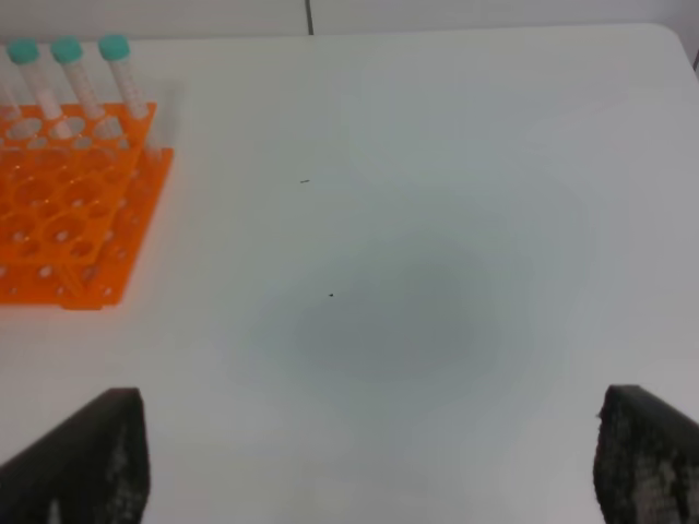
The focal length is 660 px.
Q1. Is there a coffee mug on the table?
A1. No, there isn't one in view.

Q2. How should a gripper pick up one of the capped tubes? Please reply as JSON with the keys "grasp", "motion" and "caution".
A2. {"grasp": "close gently around the cap or upper part of one tube", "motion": "lift along the tube's length until it clears the hole", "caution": "avoid squeezing hard or bumping the neighbouring tubes"}

Q3. Point (572, 123) is how far from the camera, in inches?
A3. 23.2 inches

Q4. How far is point (44, 173) from where the picture was taken, in inches?
A4. 19.4 inches

Q5. What depth would a depth sensor at the camera report for the rack at (64, 207), in inches?
A5. 18.4 inches

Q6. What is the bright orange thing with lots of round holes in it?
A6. It looks like a plastic rack for holding tubes.

